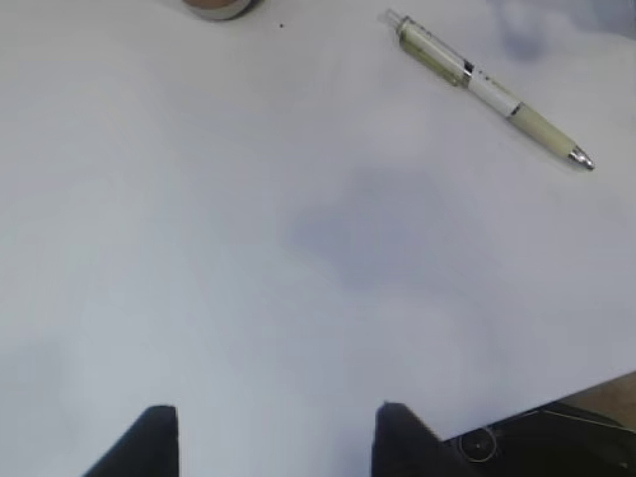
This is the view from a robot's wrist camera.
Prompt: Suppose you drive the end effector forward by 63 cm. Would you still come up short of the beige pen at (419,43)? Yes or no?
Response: No

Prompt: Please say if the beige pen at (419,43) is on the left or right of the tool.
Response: Right!

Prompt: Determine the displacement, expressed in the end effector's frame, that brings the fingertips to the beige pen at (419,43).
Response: 8.5 cm to the right, then 7.2 cm up, then 28.6 cm forward

